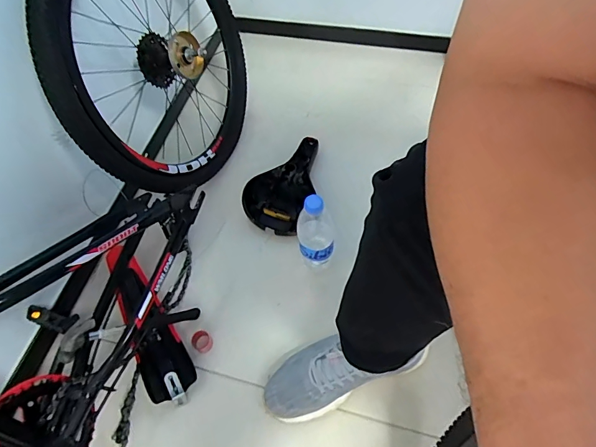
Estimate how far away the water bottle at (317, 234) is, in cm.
71.7
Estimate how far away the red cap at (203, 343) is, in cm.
71.5
